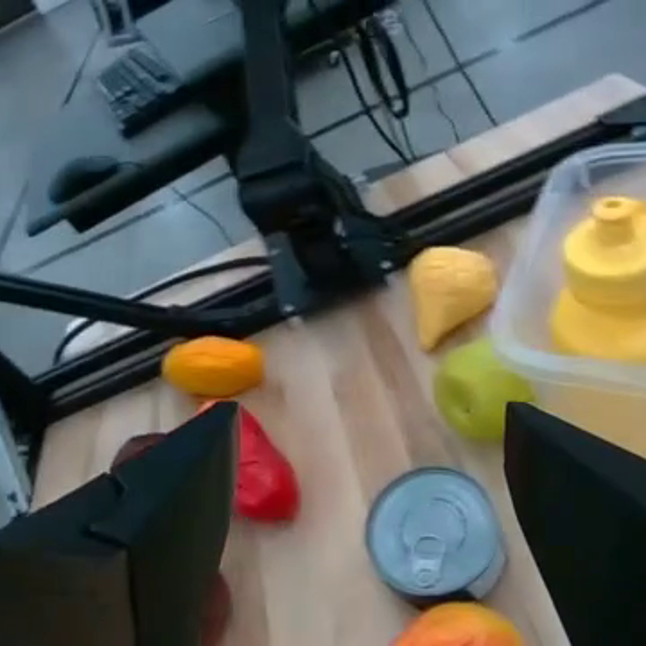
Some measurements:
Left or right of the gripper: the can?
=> right
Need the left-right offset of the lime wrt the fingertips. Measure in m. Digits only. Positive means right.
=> 0.101
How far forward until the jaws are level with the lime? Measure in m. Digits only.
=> 0.258
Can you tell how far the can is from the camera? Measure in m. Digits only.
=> 0.368
